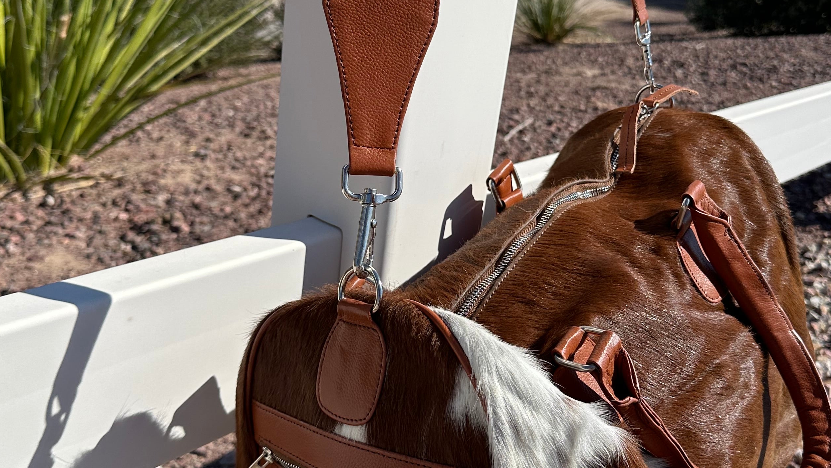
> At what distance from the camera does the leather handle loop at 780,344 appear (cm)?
71.0
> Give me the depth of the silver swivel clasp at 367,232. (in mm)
621
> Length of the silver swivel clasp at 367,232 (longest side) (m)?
0.069
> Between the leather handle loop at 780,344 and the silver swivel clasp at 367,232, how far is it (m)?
0.284
